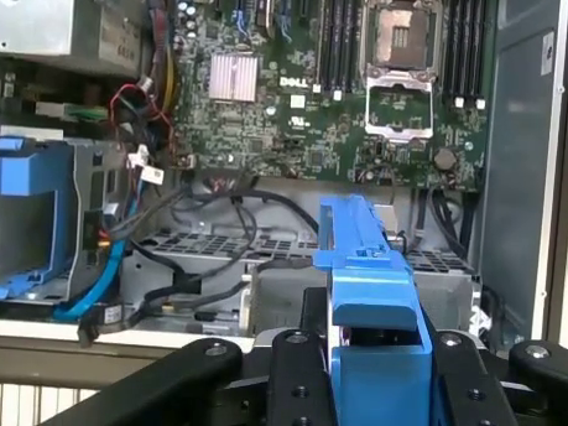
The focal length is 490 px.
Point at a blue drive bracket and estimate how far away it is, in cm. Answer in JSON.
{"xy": [379, 379], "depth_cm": 9.8}
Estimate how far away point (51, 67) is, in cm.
38.5
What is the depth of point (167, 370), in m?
0.091
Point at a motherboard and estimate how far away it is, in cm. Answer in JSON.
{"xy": [333, 5], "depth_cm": 46.5}
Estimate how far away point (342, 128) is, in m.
0.472
